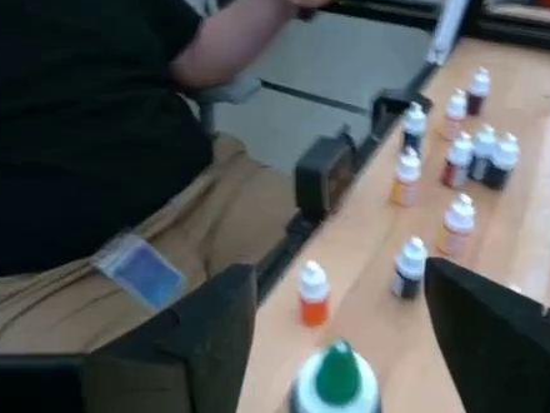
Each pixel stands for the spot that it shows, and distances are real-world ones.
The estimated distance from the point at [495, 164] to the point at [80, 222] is 0.48 meters.
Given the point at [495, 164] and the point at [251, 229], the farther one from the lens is the point at [251, 229].
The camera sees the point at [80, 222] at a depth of 0.53 meters.
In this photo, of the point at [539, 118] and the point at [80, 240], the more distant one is the point at [80, 240].
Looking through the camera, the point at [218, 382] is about 0.07 meters away.
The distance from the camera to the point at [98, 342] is 0.49 meters.
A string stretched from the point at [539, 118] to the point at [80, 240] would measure 0.56 meters.
